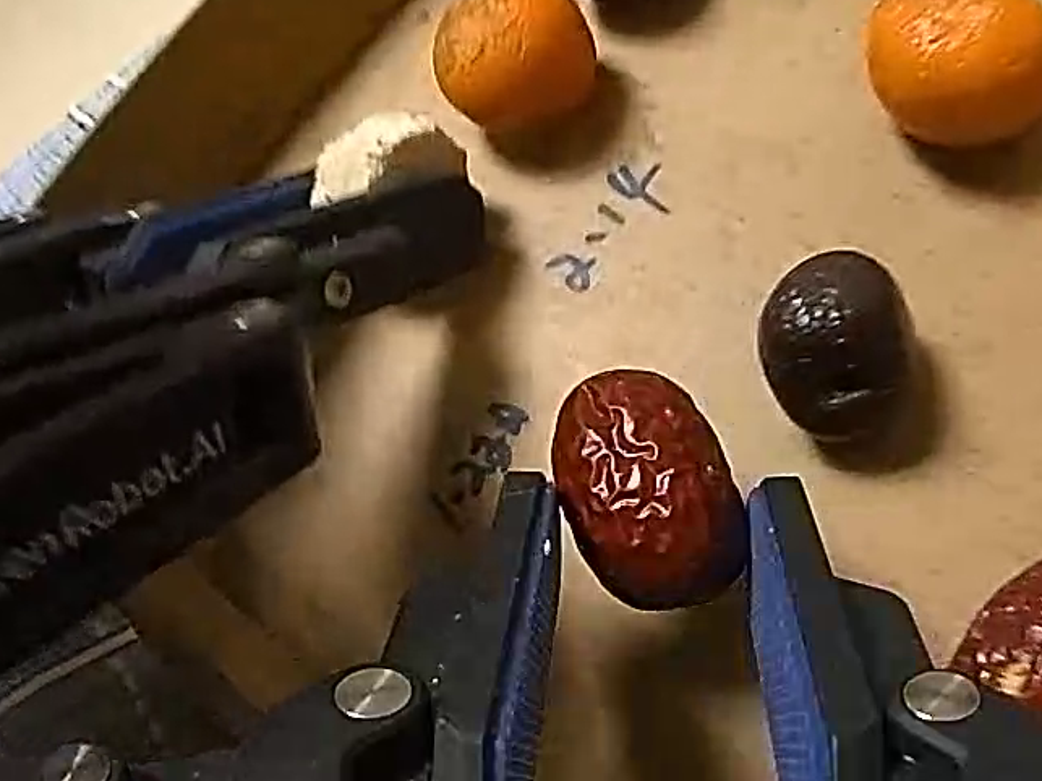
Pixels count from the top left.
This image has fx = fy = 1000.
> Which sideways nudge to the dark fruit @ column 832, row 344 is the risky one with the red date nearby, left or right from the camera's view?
left
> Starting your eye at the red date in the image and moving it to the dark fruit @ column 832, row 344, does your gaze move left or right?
right
